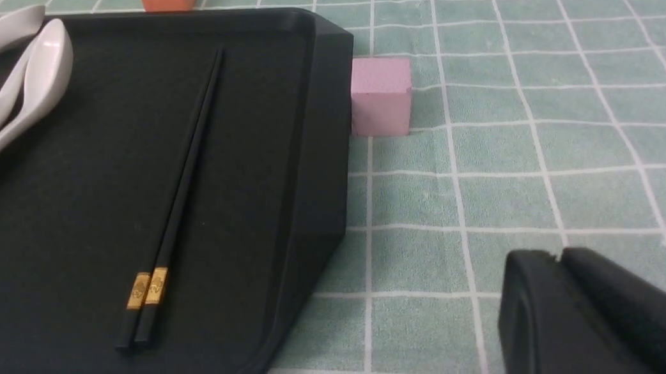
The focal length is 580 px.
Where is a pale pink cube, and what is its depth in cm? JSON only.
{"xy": [380, 96], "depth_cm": 33.1}
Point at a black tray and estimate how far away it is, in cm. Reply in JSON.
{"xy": [89, 272], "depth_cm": 29.5}
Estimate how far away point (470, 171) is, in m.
0.323
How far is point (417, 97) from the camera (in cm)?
37.5
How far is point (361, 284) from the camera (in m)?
0.277
